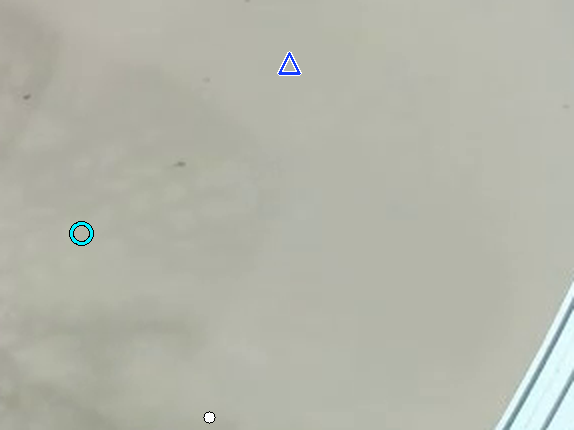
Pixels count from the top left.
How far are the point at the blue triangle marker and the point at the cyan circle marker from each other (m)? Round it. 0.13 meters
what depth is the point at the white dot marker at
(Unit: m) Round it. 0.34 meters
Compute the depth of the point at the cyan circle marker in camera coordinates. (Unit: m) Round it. 0.34 meters
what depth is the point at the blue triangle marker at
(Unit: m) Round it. 0.35 meters
